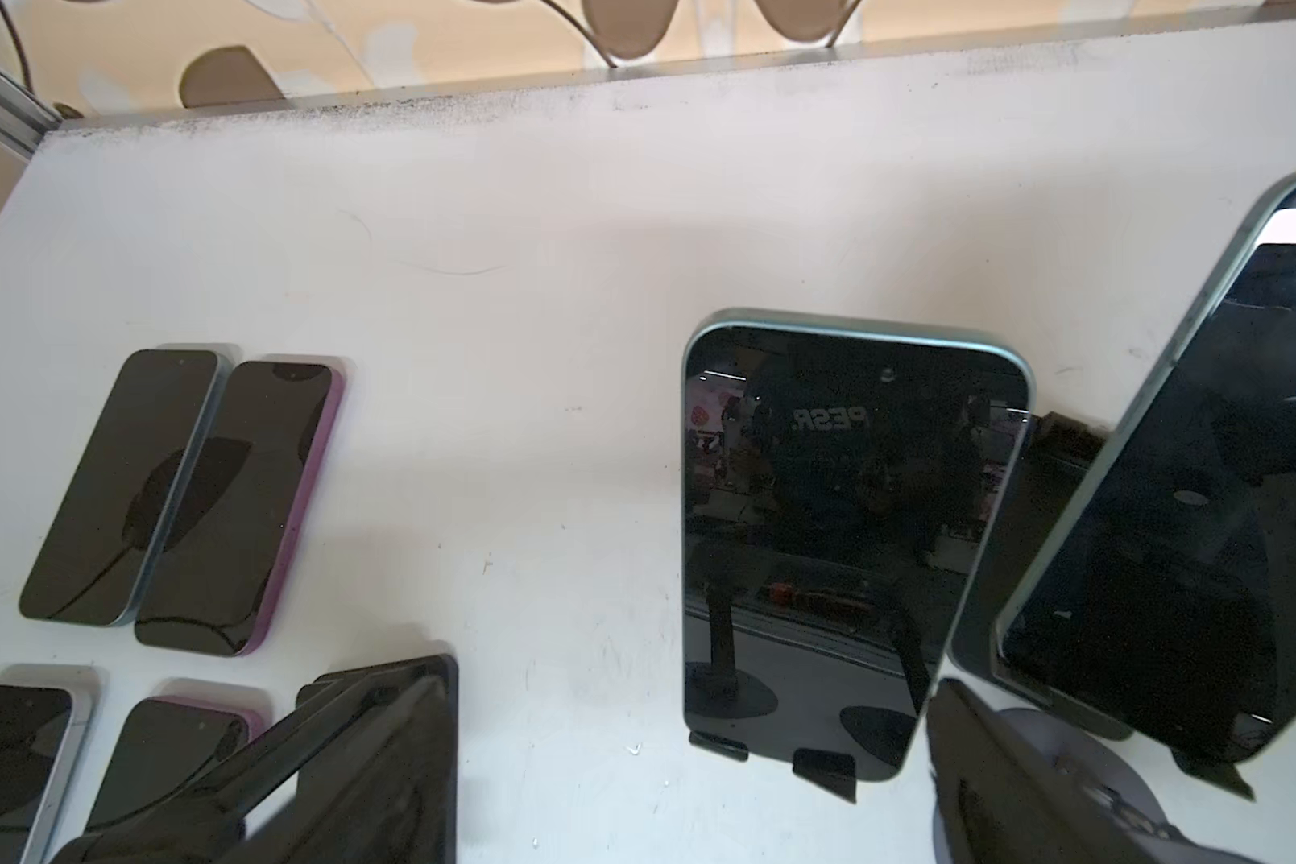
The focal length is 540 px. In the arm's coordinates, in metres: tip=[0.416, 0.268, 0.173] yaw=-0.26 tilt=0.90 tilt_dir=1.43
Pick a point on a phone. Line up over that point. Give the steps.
Phone: at (216, 580)
Spot straight below the gripper: (722, 693)
Offset right in the picture ≈ -0.269 m
Offset up in the picture ≈ 0.042 m
Picture right, in the arm's axes = (cos(yaw), sin(yaw)) = (cos(-0.26), sin(-0.26)) = (0.966, -0.257)
Picture up, in the arm's axes = (-sin(yaw), cos(yaw)) = (0.257, 0.966)
Move = offset right * picture right + offset up * picture up = -0.269 * (0.966, -0.257) + 0.042 * (0.257, 0.966) = (-0.249, 0.110) m
New position = tip + move = (0.416, 0.268) + (-0.249, 0.110) = (0.167, 0.378) m
Length of the move = sqrt((-0.249)^2 + 0.110^2) = 0.272 m
Lined up already (within 0.02 m)? 0.272 >= 0.02, so no
